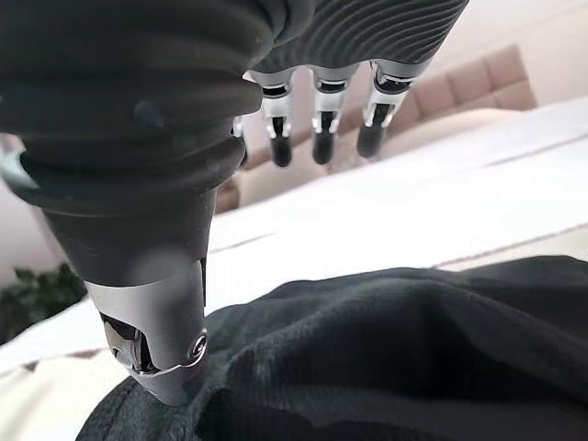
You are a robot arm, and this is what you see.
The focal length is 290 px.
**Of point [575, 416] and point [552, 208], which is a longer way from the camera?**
Point [552, 208].

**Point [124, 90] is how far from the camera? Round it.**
4 cm.

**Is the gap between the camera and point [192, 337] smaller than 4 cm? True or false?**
False.

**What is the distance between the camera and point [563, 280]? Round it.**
17 cm.

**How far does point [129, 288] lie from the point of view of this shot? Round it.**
6 cm.

